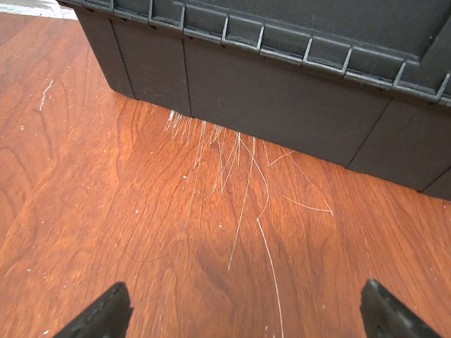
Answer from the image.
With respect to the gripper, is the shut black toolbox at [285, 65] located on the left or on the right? right
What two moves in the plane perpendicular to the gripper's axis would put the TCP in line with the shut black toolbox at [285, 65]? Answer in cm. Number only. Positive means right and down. 2.4, -7.1
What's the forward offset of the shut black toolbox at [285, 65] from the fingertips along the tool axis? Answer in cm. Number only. 11.4
